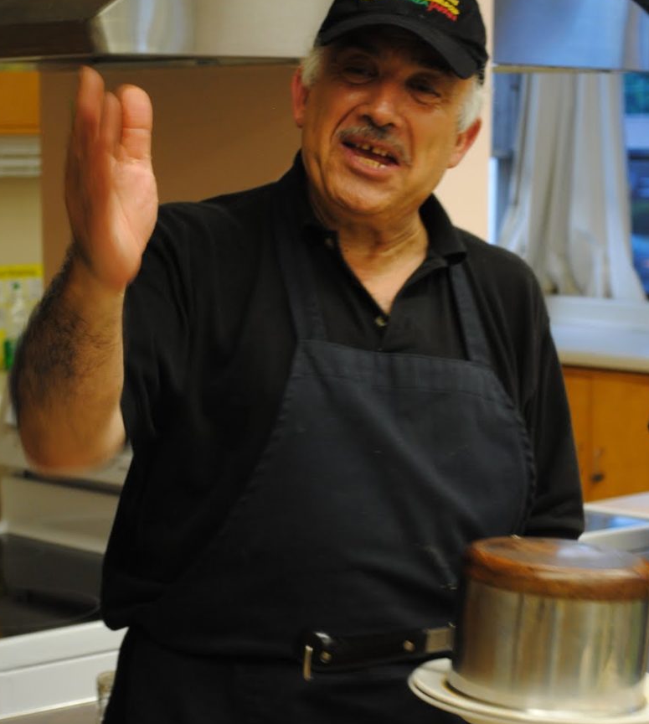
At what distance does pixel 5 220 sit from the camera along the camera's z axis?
197 inches

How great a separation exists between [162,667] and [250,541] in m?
0.16

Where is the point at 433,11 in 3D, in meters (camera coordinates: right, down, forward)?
(0.10, -0.34, 1.51)

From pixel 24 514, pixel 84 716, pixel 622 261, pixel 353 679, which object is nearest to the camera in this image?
pixel 353 679

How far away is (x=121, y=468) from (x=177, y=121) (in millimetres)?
615

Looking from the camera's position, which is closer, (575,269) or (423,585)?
(423,585)

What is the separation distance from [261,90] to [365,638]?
1.16 m

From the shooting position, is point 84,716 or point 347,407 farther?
point 84,716

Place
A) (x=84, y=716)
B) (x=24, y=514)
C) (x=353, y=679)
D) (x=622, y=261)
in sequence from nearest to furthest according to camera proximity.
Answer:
(x=353, y=679), (x=84, y=716), (x=24, y=514), (x=622, y=261)

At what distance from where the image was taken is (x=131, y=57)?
70.6 inches

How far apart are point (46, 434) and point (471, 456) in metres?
0.45

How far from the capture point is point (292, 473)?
57.5 inches

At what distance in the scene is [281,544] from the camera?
4.78ft

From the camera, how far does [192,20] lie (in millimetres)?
1718

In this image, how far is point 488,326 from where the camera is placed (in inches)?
63.5

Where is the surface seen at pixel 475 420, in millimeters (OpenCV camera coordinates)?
(150, 58, 1567)

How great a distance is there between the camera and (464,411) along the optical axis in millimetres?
1558

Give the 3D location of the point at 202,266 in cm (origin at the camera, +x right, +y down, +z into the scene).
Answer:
(-12, -9, 150)

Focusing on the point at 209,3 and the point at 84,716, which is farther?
the point at 84,716

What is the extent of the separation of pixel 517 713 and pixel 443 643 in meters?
0.26

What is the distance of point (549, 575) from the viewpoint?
47.9 inches

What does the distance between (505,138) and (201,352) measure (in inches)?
191

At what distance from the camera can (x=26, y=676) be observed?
7.15 feet
